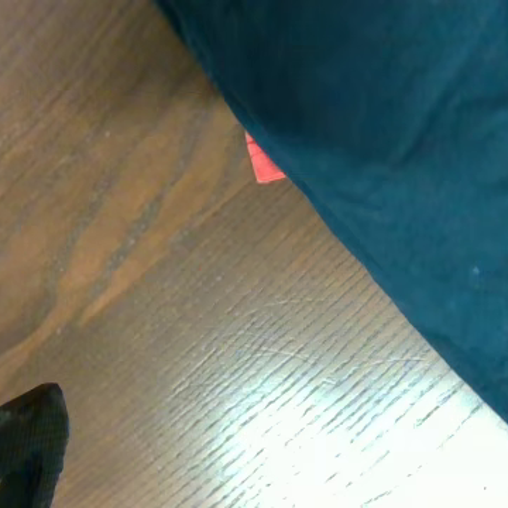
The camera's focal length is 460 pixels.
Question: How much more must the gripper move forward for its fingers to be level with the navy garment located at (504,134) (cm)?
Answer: 13.4 cm in the pointing direction.

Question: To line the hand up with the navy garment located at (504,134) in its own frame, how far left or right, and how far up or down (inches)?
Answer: The gripper should go 3.7 in right and 1.4 in up.

